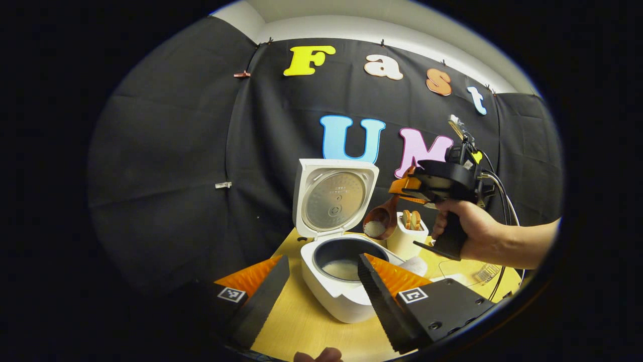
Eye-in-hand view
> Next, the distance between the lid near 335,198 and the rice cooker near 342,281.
A straight line from the lid near 335,198 to the rice cooker near 342,281 would be 252mm long.
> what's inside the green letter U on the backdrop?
The letter U is blue, not green, and there's just black cloth showing inside it.
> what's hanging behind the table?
black cloth
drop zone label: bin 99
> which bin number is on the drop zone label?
bin 99
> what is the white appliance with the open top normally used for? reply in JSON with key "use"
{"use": "cooking rice"}
